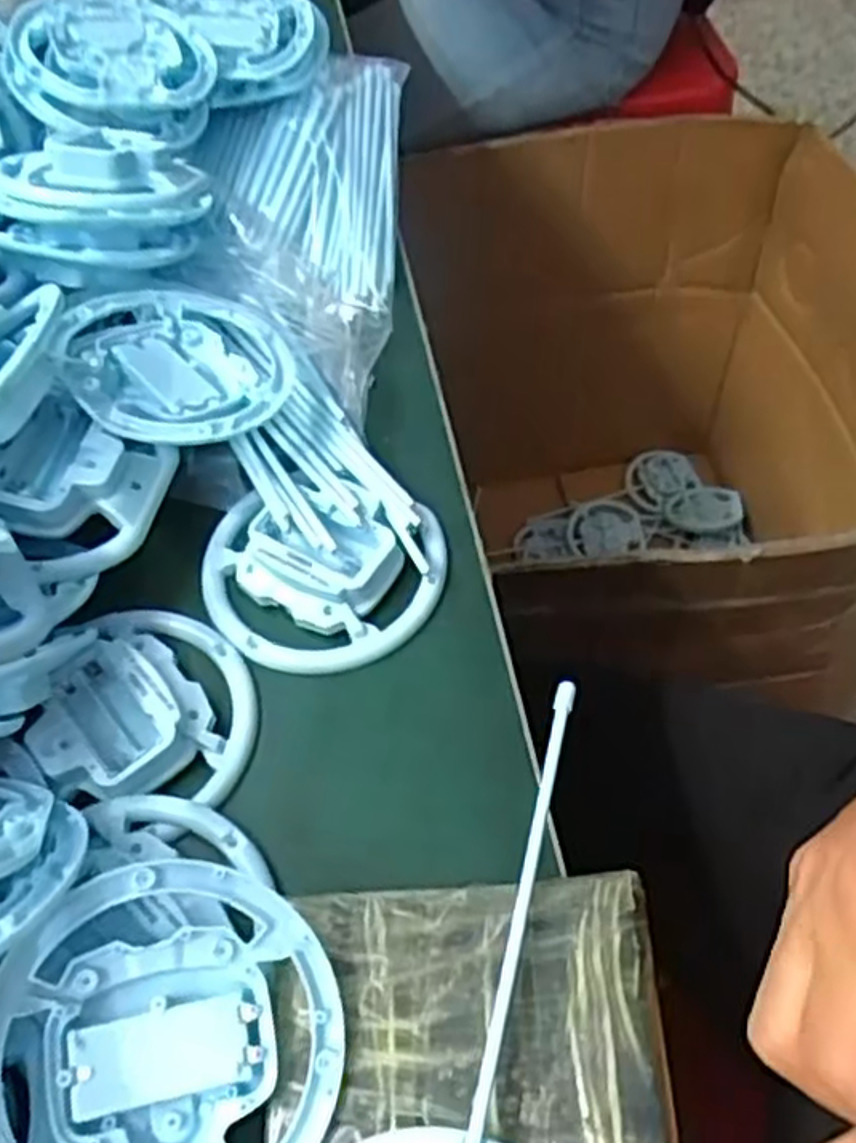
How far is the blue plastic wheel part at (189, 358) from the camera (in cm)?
43.6
